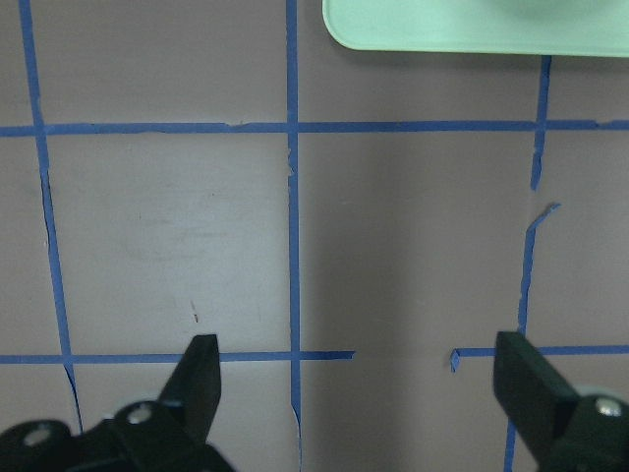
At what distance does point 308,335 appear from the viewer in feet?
1.57

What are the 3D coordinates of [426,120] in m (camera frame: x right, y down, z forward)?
(0.098, -0.108, 0.436)

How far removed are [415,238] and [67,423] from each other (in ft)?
1.37

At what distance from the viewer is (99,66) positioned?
1.374 feet

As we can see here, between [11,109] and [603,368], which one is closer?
[11,109]

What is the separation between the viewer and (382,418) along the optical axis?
0.50 meters

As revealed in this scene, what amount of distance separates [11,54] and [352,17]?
1.020ft

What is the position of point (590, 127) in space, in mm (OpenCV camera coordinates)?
(257, -103, 440)

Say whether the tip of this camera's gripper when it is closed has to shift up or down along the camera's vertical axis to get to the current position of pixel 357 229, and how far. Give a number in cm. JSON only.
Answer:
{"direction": "up", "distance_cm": 4.4}

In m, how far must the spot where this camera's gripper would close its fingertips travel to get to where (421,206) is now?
0.31

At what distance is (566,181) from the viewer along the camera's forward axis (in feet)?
1.48

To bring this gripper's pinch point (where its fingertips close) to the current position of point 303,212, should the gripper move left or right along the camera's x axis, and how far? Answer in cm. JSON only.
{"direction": "left", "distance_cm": 3.0}

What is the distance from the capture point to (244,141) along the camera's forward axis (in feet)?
1.43

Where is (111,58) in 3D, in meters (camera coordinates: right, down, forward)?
(-0.192, -0.160, 0.418)

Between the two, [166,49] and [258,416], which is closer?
[166,49]

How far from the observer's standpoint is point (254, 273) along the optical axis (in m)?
0.46

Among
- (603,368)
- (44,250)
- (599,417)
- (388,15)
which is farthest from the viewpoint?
(603,368)

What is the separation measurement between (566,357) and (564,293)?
0.07m

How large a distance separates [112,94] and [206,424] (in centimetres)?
38.2

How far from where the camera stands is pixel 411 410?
498 millimetres

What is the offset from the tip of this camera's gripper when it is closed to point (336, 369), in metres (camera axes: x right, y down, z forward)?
(0.003, 0.104, 0.327)

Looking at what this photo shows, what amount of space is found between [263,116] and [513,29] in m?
0.24

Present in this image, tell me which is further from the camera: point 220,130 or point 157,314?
point 157,314

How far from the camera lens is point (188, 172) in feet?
1.44

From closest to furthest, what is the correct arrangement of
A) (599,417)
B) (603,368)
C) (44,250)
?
1. (599,417)
2. (44,250)
3. (603,368)

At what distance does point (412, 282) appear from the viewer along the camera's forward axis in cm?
46.8

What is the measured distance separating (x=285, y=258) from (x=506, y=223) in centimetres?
22.3
